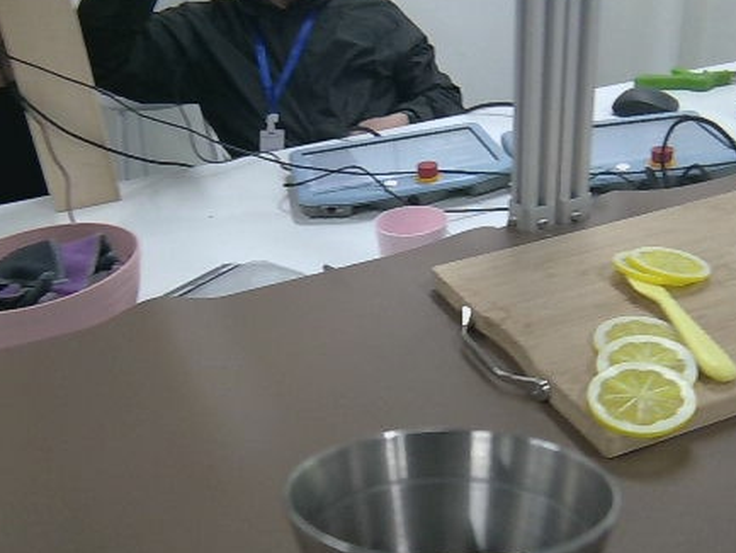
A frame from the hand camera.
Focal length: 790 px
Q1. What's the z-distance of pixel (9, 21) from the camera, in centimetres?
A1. around 107 centimetres

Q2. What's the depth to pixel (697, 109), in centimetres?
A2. around 132 centimetres

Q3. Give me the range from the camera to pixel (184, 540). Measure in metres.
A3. around 0.41 metres

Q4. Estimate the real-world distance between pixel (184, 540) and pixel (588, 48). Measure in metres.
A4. around 0.48 metres

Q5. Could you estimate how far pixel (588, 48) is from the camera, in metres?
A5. around 0.64 metres

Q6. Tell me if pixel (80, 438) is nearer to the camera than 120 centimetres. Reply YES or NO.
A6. YES

